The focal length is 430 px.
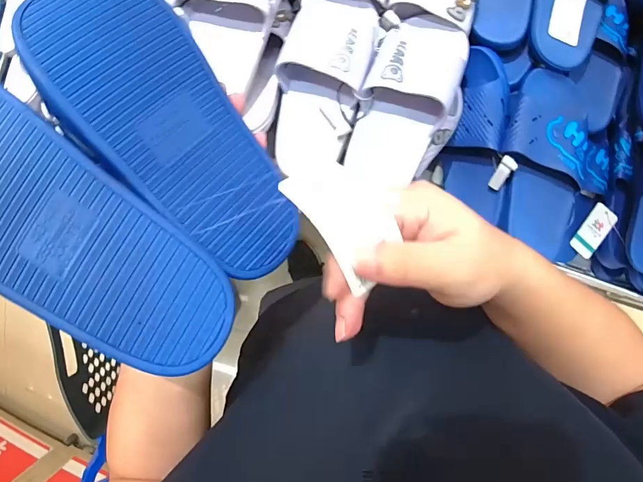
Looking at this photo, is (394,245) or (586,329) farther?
(586,329)

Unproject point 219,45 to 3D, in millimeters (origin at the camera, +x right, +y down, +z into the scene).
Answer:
(-110, -216, 425)

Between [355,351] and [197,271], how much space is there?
0.13 m

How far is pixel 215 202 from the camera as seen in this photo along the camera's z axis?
26.5 centimetres

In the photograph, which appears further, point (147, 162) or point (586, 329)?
point (586, 329)

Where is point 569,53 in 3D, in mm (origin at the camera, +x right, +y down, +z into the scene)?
(321, -250, 449)

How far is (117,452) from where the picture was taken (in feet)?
1.05

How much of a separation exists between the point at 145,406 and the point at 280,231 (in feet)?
0.61

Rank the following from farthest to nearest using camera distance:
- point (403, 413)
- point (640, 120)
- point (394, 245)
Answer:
1. point (640, 120)
2. point (403, 413)
3. point (394, 245)

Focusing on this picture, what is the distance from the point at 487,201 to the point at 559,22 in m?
0.27

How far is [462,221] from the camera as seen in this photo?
228mm

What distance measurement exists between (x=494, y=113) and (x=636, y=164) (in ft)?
0.79

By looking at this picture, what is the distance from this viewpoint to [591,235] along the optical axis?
0.55 metres

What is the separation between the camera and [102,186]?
0.714ft

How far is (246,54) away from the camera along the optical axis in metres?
0.43

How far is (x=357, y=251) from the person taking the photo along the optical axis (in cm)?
21.5

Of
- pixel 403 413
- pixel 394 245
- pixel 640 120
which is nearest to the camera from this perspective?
pixel 394 245

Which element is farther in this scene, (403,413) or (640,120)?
(640,120)

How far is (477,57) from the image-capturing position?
50.1cm

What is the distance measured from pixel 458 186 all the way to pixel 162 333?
46.0 cm

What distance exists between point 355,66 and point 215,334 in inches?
13.06

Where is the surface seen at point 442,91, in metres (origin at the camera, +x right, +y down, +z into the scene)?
(0.128, -0.160, 0.424)

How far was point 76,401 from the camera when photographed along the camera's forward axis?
2.746 feet
